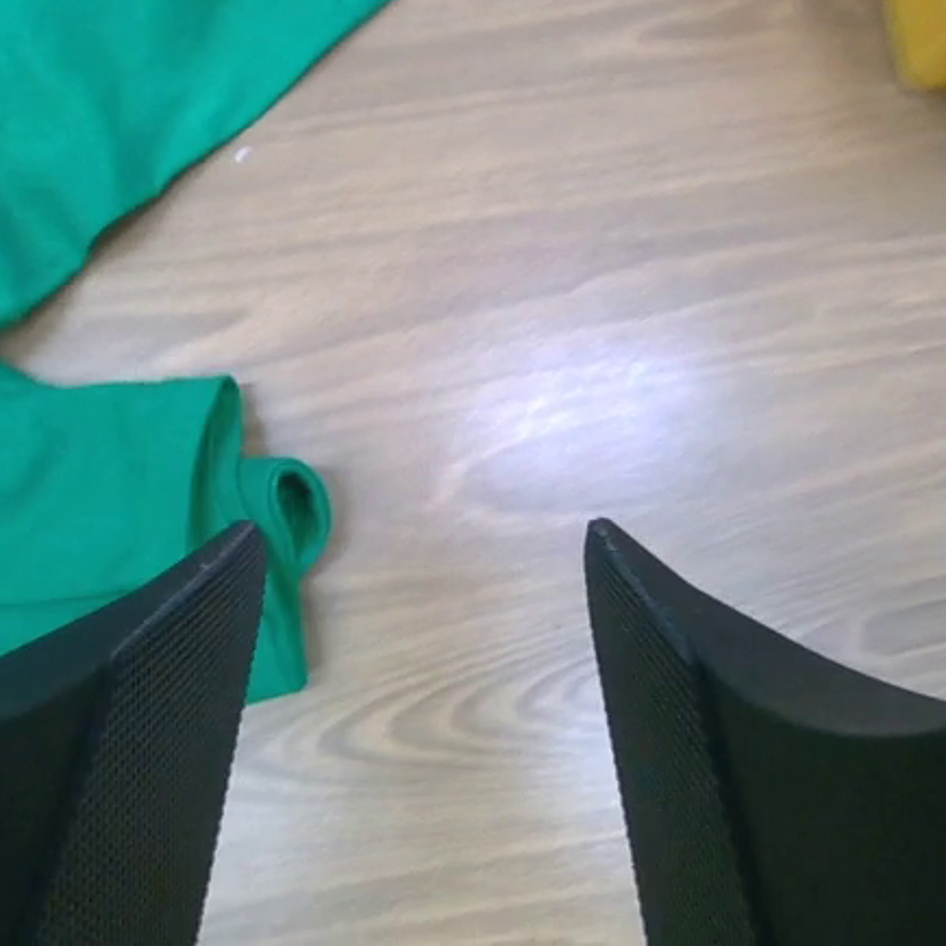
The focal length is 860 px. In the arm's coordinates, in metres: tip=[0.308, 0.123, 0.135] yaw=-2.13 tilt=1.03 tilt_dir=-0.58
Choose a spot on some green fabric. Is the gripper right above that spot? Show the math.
Green fabric: pixel (14, 120)
Going straight down, the gripper lands at: (423, 553)
Offset right in the image ≈ -0.120 m
Offset up in the image ≈ 0.128 m
Image right, in the arm's axes = (cos(yaw), sin(yaw)) = (cos(-2.13), sin(-2.13)) = (-0.531, -0.848)
Image up, in the arm's axes = (-sin(yaw), cos(yaw)) = (0.848, -0.531)
Move = offset right * image right + offset up * image up = -0.120 * (-0.531, -0.848) + 0.128 * (0.848, -0.531) = (0.172, 0.034) m
Target = tip + move = (0.308, 0.123) + (0.172, 0.034) = (0.480, 0.157) m
Length of the move = sqrt(0.172^2 + 0.034^2) = 0.175 m
Lined up (within 0.02 m)? 0.175 >= 0.02, so no
